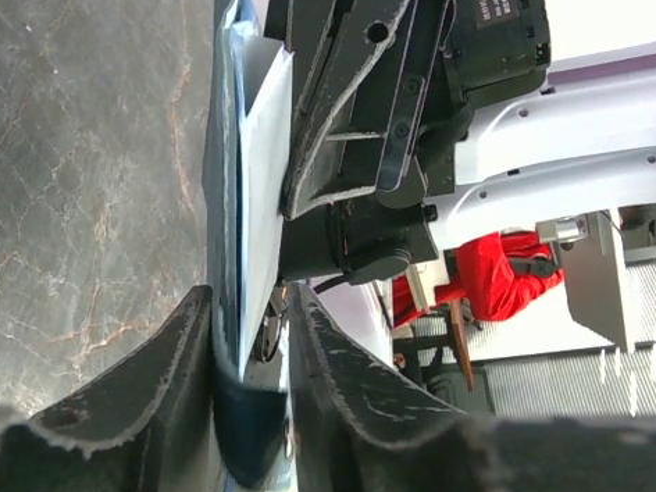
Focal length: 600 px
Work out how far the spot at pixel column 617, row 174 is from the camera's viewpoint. Looks like 426 millimetres.
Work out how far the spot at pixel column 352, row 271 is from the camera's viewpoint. Looks like 485 millimetres.
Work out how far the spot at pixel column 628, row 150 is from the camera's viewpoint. Looks like 423 millimetres.
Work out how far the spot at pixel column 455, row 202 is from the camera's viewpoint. Looks like 446 millimetres.
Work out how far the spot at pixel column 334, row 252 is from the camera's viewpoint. Looks like 487 millimetres.
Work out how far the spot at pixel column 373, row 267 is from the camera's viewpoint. Looks like 477 millimetres.
